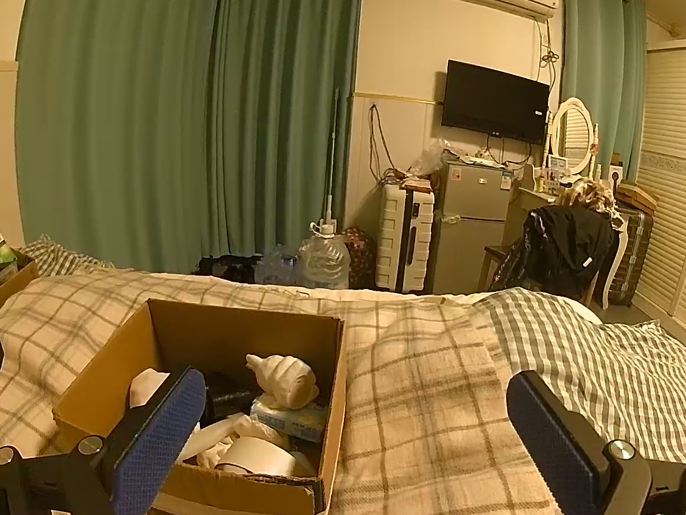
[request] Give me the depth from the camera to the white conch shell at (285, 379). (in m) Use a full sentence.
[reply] From where the picture was taken, the white conch shell at (285, 379) is about 0.326 m away.
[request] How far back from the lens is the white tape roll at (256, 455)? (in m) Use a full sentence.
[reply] The camera is separated from the white tape roll at (256, 455) by 0.223 m.
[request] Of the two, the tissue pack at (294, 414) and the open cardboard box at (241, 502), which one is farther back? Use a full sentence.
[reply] Of the tissue pack at (294, 414) and the open cardboard box at (241, 502), the camera is farther from the tissue pack.
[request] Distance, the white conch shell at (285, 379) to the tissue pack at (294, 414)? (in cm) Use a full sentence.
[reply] The Euclidean distance from the white conch shell at (285, 379) to the tissue pack at (294, 414) measures 3.6 cm.
